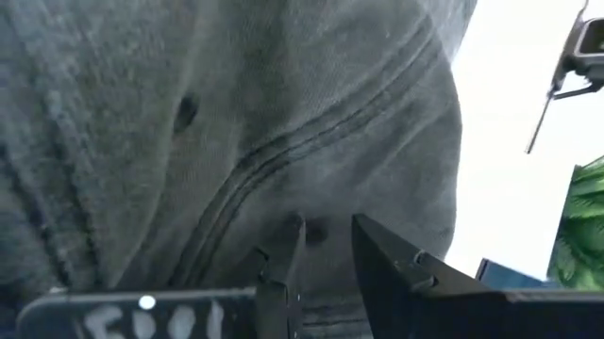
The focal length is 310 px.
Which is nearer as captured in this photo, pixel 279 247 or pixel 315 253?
pixel 279 247

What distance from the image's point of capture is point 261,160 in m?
0.106

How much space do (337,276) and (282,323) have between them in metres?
0.068

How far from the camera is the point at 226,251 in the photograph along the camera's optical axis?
0.344 feet

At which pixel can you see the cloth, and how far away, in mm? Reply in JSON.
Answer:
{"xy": [321, 239], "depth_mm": 115}

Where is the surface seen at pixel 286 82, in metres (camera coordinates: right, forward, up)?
(-0.006, 0.101, 0.030)

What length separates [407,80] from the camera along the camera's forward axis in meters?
0.115

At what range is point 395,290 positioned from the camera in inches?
2.73

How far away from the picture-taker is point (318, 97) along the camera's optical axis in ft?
0.347

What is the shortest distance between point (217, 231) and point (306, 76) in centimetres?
6.0

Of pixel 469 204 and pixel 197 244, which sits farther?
pixel 469 204

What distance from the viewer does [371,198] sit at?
0.404ft

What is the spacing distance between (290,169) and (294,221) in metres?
0.023

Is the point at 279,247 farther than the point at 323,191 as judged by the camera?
No

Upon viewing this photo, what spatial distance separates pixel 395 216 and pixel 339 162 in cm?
3.5

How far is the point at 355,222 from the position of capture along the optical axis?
9.9 centimetres

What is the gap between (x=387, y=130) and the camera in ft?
0.388

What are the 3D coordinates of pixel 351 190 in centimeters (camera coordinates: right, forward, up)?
(1.8, 12.0, -0.7)
